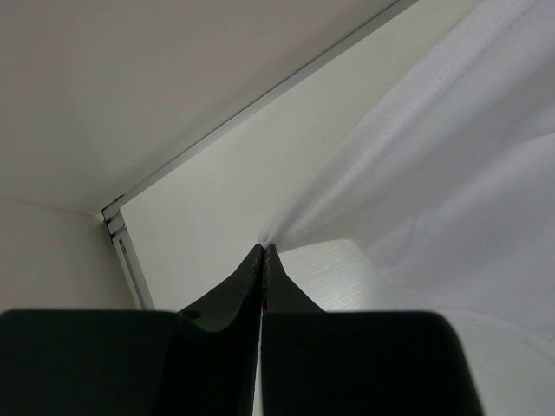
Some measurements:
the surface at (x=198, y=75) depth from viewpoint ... 44.8 centimeters
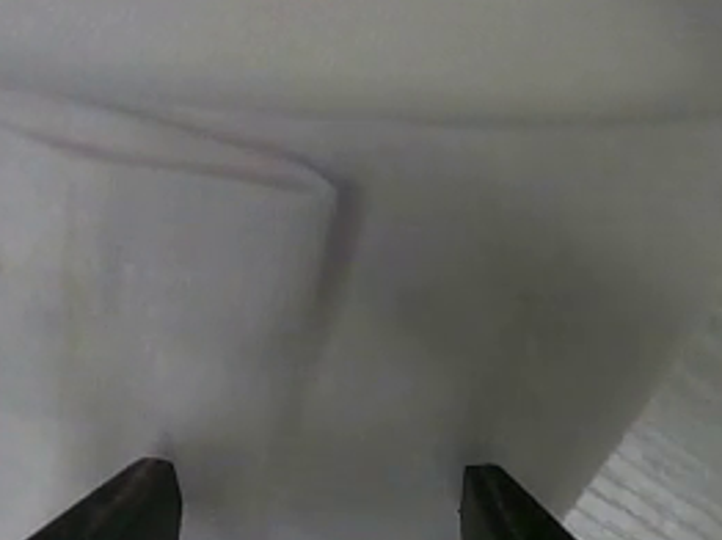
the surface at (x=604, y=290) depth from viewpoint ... 13.7 centimeters
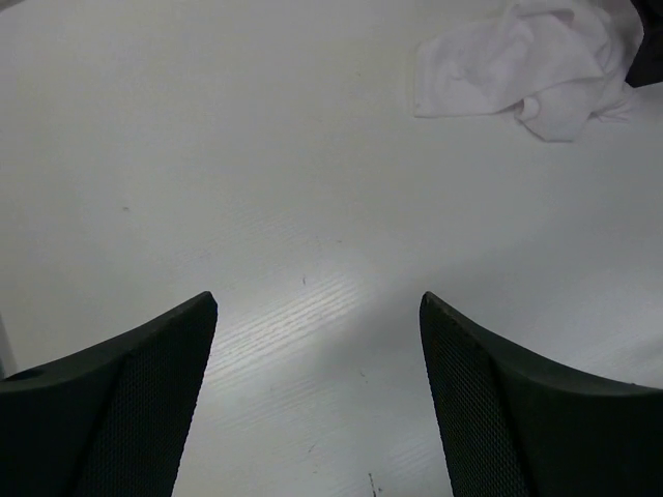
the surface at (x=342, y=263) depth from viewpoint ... 38.6 centimeters
